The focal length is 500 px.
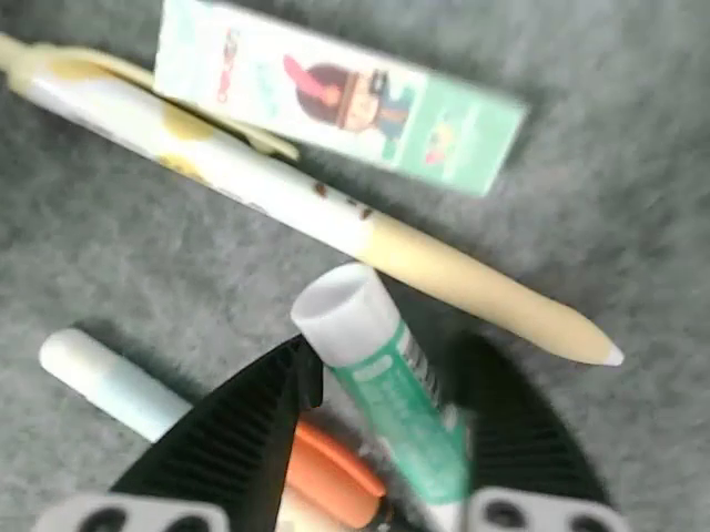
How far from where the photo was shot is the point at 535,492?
0.078 metres

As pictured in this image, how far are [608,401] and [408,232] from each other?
0.237 ft

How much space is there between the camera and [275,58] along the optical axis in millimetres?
81

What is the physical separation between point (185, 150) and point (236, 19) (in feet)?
0.083

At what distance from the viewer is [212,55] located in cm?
8.0

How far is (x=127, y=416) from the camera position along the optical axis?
0.120 meters

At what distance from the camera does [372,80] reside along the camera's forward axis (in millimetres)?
82

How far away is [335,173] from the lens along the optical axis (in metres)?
0.105

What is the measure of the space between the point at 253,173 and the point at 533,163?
57 millimetres

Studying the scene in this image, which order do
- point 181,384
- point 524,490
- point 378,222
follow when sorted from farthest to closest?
point 181,384
point 378,222
point 524,490

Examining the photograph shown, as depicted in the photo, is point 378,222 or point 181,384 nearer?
point 378,222

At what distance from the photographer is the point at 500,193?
10.7 centimetres

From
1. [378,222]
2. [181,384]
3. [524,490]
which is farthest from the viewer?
[181,384]

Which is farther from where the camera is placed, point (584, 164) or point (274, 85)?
point (584, 164)

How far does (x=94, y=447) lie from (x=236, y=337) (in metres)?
0.055

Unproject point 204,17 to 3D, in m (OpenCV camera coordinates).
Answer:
(-0.025, -0.039, 0.078)

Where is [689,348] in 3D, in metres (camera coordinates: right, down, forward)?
(0.079, 0.020, 0.122)

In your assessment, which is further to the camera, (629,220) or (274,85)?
(629,220)

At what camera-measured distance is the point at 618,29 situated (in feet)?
0.307

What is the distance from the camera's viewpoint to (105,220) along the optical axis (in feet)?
0.362

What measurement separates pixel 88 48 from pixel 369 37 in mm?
54

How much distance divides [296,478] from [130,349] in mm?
53

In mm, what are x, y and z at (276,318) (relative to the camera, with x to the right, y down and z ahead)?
(-21, 12, 120)
